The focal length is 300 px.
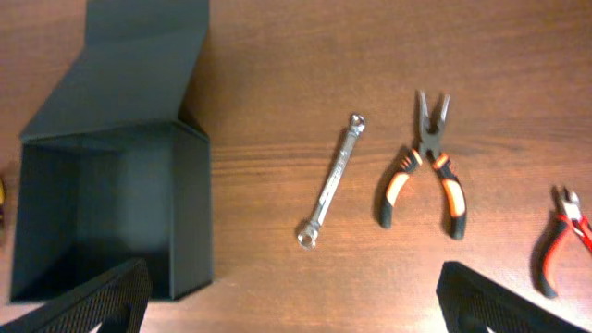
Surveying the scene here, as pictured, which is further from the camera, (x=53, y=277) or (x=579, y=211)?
(x=53, y=277)

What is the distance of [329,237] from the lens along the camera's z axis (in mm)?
348

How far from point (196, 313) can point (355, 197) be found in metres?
0.237

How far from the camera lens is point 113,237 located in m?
0.395

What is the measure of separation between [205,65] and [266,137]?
5.43 inches

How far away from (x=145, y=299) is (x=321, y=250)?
0.887 feet

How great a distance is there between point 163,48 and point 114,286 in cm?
40.2

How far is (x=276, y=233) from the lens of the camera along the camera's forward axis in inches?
14.14

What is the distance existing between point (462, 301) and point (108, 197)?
440mm

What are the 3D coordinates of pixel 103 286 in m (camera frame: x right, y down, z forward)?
(-0.047, 0.030, 0.073)

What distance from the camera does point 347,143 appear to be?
35.8cm

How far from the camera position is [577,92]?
1.068 ft

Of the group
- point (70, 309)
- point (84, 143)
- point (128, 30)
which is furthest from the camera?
point (128, 30)

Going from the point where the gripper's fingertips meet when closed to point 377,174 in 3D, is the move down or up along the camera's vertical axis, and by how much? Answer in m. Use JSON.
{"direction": "up", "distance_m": 0.024}

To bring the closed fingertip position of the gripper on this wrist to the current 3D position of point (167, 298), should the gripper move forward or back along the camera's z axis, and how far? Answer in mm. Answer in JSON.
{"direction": "forward", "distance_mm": 194}

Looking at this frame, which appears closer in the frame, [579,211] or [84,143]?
[579,211]

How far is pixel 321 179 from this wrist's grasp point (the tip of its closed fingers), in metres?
0.267

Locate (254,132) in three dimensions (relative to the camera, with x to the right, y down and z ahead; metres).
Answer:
(-0.049, -0.042, 0.383)

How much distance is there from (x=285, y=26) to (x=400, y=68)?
0.529 ft

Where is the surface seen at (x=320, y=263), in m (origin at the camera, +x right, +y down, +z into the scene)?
(0.031, 0.113, 0.345)

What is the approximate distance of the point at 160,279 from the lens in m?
0.375

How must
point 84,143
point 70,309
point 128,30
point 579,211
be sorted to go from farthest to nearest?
point 128,30, point 84,143, point 579,211, point 70,309

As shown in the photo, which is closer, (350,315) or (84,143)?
(350,315)

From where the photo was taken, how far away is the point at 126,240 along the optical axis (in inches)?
15.40

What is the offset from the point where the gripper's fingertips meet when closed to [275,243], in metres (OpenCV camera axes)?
(-0.021, 0.058, 0.263)

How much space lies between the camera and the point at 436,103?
35.0cm

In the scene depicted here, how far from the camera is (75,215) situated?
40.7 cm
